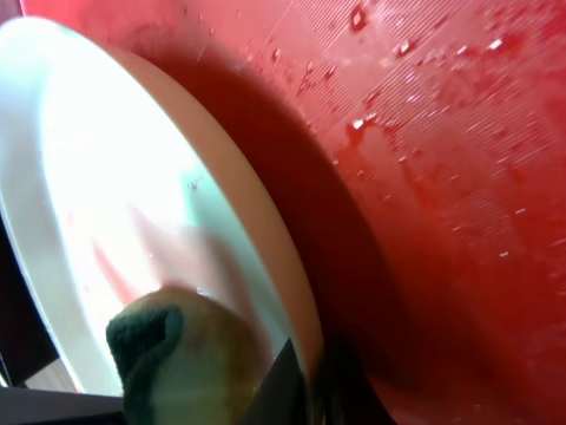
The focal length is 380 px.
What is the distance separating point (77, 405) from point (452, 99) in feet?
0.41

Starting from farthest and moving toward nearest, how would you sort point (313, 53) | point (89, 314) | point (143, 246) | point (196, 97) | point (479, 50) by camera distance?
point (89, 314) > point (143, 246) > point (196, 97) > point (313, 53) > point (479, 50)

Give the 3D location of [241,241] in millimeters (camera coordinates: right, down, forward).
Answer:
(-11, 8, 102)

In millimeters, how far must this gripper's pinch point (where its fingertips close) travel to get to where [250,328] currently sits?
23

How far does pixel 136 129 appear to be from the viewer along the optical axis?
0.12 meters

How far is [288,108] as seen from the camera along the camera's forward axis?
84mm

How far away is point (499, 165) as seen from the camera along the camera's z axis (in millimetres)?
58

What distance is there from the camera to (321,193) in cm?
8.4

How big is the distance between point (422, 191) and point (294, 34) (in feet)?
0.13

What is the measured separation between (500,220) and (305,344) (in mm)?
46

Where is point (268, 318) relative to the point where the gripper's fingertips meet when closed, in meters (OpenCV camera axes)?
(-0.012, -0.006, 0.008)

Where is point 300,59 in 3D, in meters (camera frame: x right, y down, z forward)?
(0.004, -0.031, 0.078)

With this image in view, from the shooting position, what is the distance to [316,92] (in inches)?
3.05

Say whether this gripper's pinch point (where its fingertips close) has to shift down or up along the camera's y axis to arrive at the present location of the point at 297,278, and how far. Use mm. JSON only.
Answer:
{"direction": "up", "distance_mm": 20}

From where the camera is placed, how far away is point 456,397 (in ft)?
0.25

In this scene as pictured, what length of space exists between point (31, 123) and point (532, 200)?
17.5 cm

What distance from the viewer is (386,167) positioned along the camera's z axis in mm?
71

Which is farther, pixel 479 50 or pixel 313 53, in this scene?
pixel 313 53

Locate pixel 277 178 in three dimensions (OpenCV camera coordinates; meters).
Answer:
(-0.001, -0.008, 0.092)

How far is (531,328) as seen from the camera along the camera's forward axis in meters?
0.06

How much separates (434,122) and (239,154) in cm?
4.6

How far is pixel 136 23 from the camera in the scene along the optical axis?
113 millimetres

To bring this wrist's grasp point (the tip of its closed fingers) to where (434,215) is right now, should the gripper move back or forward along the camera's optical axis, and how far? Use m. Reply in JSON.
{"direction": "back", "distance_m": 0.027}

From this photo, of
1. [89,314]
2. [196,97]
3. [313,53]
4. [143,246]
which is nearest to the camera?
[313,53]

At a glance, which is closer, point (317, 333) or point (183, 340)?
point (317, 333)

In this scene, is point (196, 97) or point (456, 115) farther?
point (196, 97)
